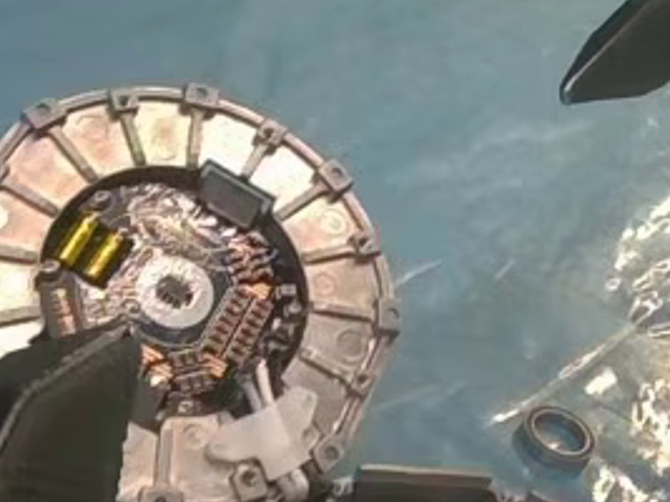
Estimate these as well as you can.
- distance from camera to the spot at pixel (166, 282): 19.7 centimeters
- distance from camera to the spot at pixel (324, 382): 19.5 centimeters
- distance from camera to the spot at pixel (606, 478): 25.5 centimeters
